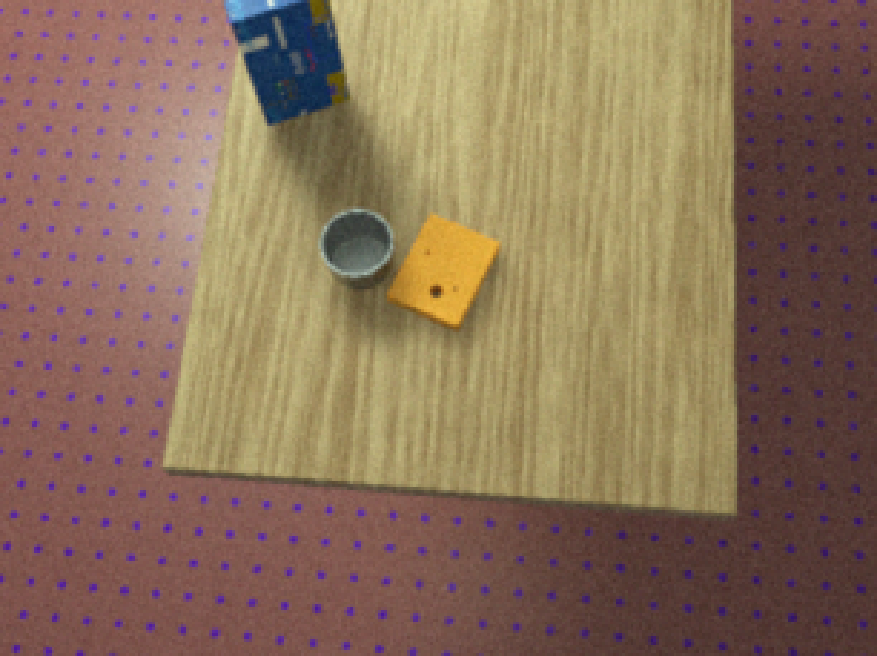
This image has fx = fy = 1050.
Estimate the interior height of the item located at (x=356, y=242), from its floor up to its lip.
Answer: ~0.044 metres
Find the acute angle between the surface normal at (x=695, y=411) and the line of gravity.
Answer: ~0 degrees
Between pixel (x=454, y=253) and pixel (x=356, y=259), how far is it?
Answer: ~0.100 metres
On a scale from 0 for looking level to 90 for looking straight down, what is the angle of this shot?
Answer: ~69 degrees
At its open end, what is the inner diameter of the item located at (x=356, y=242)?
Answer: ~0.068 metres
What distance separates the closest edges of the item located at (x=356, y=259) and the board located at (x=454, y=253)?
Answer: ~0.009 metres
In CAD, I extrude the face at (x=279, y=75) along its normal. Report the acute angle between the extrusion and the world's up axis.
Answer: ~90 degrees
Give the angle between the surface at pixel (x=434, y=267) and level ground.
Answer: ~0 degrees
